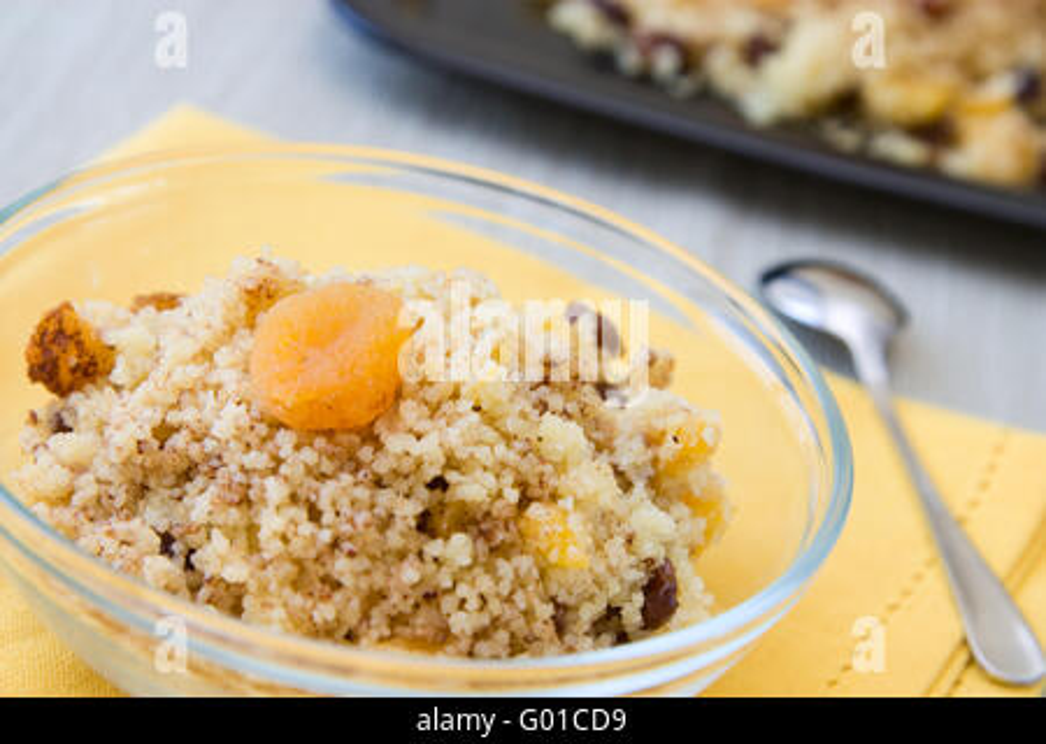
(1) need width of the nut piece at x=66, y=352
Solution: Approx. 0.015 m
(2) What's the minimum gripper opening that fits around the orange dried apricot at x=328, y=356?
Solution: Approx. 0.029 m
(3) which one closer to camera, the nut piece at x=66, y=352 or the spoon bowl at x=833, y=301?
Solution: The nut piece
